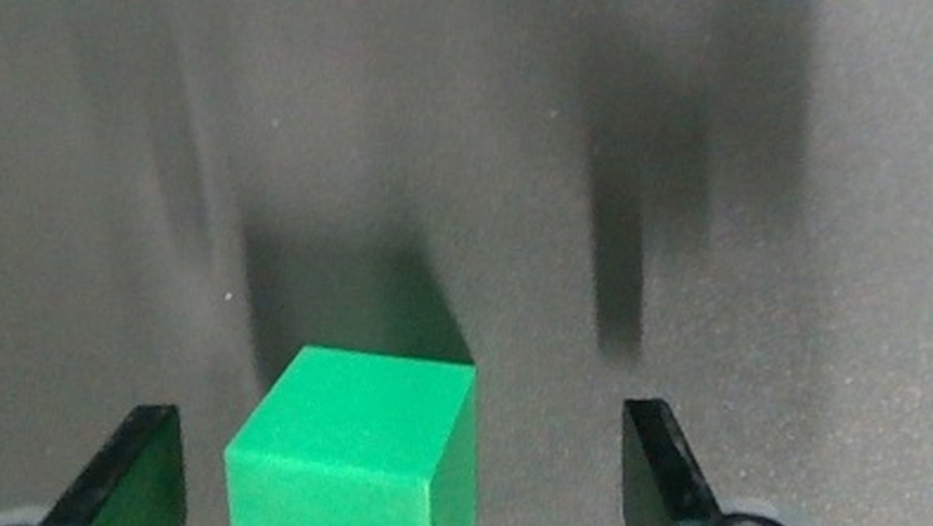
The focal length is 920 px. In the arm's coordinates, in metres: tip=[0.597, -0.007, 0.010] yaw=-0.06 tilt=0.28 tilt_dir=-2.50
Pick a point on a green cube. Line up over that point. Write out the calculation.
Green cube: at (351, 467)
Going straight down, the gripper lands at: (404, 475)
Gap right in the picture: about -0.003 m
Gap up in the picture: about 0.015 m
Picture right, in the arm's axes = (cos(yaw), sin(yaw)) = (cos(-0.06), sin(-0.06)) = (0.998, -0.060)
Picture up, in the arm's axes = (-sin(yaw), cos(yaw)) = (0.060, 0.998)
Move = gap right * picture right + gap up * picture up = -0.003 * (0.998, -0.060) + 0.015 * (0.060, 0.998) = (-0.002, 0.015) m
New position = tip + move = (0.597, -0.007) + (-0.002, 0.015) = (0.595, 0.008) m
Length of the move = sqrt((-0.002)^2 + 0.015^2) = 0.015 m
Lined up already (within 0.02 m)? 0.015 < 0.02, so yes
